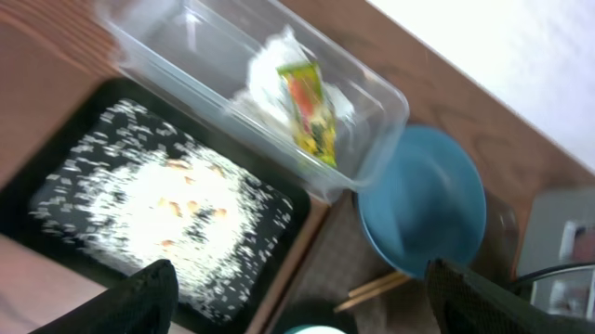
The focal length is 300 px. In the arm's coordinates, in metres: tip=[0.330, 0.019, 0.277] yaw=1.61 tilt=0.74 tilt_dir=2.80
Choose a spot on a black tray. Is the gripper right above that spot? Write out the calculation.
Black tray: pixel (19, 226)
Where the gripper would land: (221, 244)
Gap right in the picture ~ -0.200 m
Gap up in the picture ~ 0.018 m
Picture right, in the arm's axes = (cos(yaw), sin(yaw)) = (cos(1.61), sin(1.61)) = (-0.039, 0.999)
Picture up, in the arm's axes = (-sin(yaw), cos(yaw)) = (-0.999, -0.039)
Move = gap right * picture right + gap up * picture up = -0.200 * (-0.039, 0.999) + 0.018 * (-0.999, -0.039) = (-0.010, -0.201) m
New position = tip + move = (0.330, 0.019) + (-0.010, -0.201) = (0.320, -0.182) m
Distance to move = sqrt((-0.010)**2 + (-0.201)**2) = 0.201 m
Lined up (within 0.02 m)? 0.201 >= 0.02, so no
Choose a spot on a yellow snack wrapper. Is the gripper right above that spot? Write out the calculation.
Yellow snack wrapper: pixel (312, 122)
Where the gripper would land: (221, 244)
Gap right in the picture ~ 0.099 m
Gap up in the picture ~ 0.153 m
Picture right, in the arm's axes = (cos(yaw), sin(yaw)) = (cos(1.61), sin(1.61)) = (-0.039, 0.999)
Picture up, in the arm's axes = (-sin(yaw), cos(yaw)) = (-0.999, -0.039)
Move = gap right * picture right + gap up * picture up = 0.099 * (-0.039, 0.999) + 0.153 * (-0.999, -0.039) = (-0.157, 0.093) m
New position = tip + move = (0.330, 0.019) + (-0.157, 0.093) = (0.173, 0.112) m
Distance to move = sqrt((-0.157)**2 + 0.093**2) = 0.182 m
Lined up (within 0.02 m)? 0.182 >= 0.02, so no
